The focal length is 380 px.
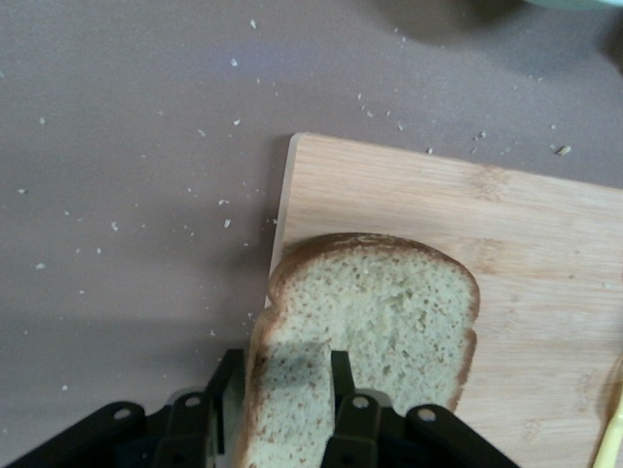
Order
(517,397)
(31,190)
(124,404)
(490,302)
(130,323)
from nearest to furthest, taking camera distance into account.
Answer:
1. (124,404)
2. (31,190)
3. (130,323)
4. (490,302)
5. (517,397)

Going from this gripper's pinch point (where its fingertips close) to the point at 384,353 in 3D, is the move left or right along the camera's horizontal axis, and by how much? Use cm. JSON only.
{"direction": "right", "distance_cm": 4.3}

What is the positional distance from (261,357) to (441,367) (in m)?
0.089

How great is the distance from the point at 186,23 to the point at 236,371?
13.9 cm

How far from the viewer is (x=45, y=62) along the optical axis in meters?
0.141

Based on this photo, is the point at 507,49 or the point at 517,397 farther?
the point at 517,397

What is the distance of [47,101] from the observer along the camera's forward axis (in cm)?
14.4

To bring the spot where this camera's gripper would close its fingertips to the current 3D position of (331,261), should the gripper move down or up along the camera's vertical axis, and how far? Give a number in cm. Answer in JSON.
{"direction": "up", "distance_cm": 4.9}

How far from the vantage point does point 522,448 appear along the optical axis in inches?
9.48

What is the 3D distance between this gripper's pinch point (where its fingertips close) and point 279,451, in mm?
43

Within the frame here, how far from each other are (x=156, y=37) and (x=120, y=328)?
0.127m

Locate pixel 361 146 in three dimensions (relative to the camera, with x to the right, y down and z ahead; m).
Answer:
(0.021, -0.039, 0.164)

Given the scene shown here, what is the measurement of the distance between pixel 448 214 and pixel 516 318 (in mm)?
79

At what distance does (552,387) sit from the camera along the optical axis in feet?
0.760

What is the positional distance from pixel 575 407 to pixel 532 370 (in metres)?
0.052

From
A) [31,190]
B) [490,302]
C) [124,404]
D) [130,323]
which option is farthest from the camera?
[490,302]

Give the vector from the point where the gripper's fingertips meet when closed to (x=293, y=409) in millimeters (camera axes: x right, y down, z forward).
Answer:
(2, 19, 7)

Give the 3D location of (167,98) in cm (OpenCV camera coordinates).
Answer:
(-6.0, -5.6, 15.4)

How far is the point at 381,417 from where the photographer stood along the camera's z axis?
0.112 metres

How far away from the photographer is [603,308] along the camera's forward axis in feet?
0.732

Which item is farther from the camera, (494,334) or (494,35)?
(494,334)

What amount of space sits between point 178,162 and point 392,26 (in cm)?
11.2

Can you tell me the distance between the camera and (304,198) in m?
0.165

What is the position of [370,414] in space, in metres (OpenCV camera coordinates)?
(0.017, 0.053, 0.110)

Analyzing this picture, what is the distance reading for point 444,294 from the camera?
6.83 inches

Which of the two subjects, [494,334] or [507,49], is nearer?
[507,49]

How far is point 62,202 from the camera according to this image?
154mm
